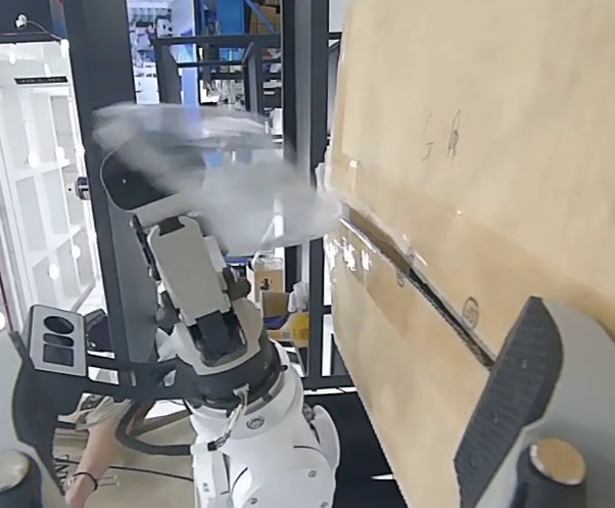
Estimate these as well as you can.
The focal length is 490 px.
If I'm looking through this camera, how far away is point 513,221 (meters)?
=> 0.125 meters
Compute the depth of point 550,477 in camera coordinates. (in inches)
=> 2.7 inches
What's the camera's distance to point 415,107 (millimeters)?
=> 190 millimeters
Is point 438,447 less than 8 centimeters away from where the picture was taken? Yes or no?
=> No
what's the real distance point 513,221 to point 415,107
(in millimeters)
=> 80 millimeters
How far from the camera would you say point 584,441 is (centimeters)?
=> 7.5 centimeters
